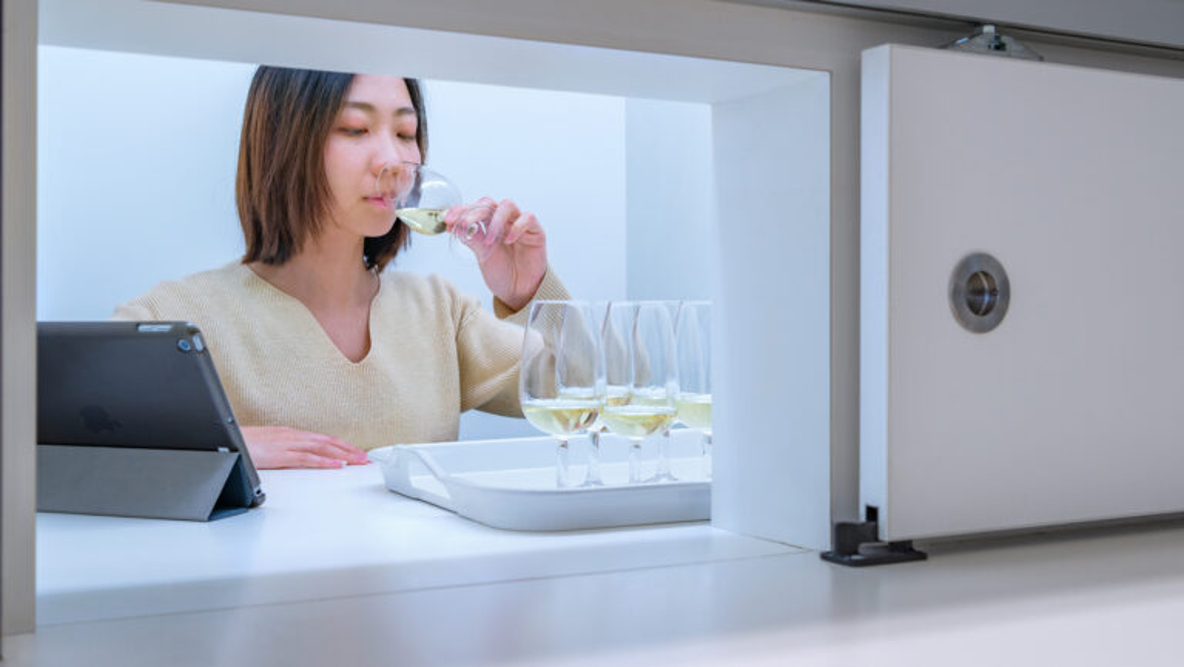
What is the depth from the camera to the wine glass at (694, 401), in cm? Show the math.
Edge pixels: (704, 301), (707, 476)
Actual size across the view ≈ 18.6 cm
Size in pixels = √((707 − 704)² + (476 − 301)²) = 175 px
Focal length ≈ 1120 px
Distance = focal length × actual size ÷ size in pixels = 1120 × 18.6 ÷ 175 = 119.0 cm
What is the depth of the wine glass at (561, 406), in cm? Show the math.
Edge pixels: (561, 300), (561, 489)
Actual size across the view ≈ 18.3 cm
Size in pixels = 489 − 300 = 189 px
Distance = focal length × actual size ÷ size in pixels = 1120 × 18.3 ÷ 189 = 108.4 cm
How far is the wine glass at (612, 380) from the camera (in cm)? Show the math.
Edge pixels: (606, 300), (604, 481)
Actual size across the view ≈ 18.0 cm
Size in pixels = √((606 − 604)² + (481 − 300)²) = 181 px
Distance = focal length × actual size ÷ size in pixels = 1120 × 18.0 ÷ 181 = 111.4 cm
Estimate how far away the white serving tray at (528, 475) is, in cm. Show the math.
Edge pixels: (384, 485), (710, 470)
Actual size across the view ≈ 36.7 cm
Size in pixels = √((710 − 384)² + (485 − 470)²) = 326 px
Distance = focal length × actual size ÷ size in pixels = 1120 × 36.7 ÷ 326 = 126.1 cm
